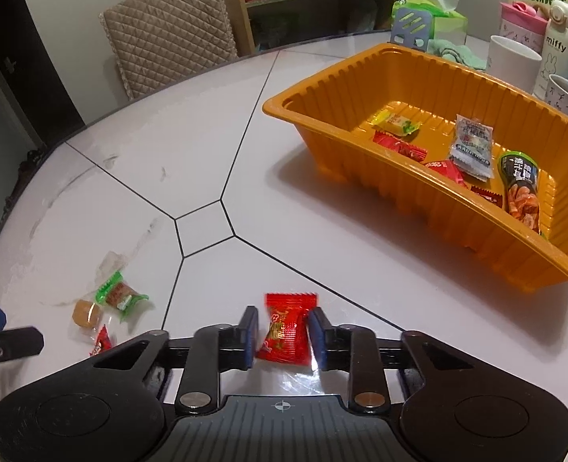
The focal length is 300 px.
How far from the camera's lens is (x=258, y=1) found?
2.368 feet

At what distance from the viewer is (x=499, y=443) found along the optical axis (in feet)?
0.112

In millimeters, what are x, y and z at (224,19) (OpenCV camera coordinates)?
(-206, -748, 845)

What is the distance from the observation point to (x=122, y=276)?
224 millimetres

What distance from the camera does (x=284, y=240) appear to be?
22.3cm

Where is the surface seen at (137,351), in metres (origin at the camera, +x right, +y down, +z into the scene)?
(-0.044, 0.036, 0.077)

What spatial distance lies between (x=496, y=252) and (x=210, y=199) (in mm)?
235

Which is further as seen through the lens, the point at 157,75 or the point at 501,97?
the point at 157,75

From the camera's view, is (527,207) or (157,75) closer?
(527,207)

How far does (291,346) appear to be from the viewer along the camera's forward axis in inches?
6.00

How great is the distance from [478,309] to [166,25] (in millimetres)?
1126

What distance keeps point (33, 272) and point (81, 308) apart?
13.6 cm

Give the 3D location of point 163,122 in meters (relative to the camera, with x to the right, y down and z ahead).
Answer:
(-0.168, -0.152, 0.374)

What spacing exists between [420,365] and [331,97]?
245 millimetres

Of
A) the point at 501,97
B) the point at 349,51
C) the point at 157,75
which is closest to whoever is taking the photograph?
the point at 501,97

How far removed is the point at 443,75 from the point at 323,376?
318 mm

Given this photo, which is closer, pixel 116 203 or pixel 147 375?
pixel 147 375

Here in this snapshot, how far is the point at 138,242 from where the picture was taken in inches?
9.62

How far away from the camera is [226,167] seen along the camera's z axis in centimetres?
28.6

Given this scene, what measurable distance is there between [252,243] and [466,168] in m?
0.192

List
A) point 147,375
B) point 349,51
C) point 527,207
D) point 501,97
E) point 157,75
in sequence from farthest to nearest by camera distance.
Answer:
point 157,75
point 349,51
point 501,97
point 527,207
point 147,375

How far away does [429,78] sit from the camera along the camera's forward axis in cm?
27.7

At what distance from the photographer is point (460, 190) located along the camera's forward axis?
14.1cm
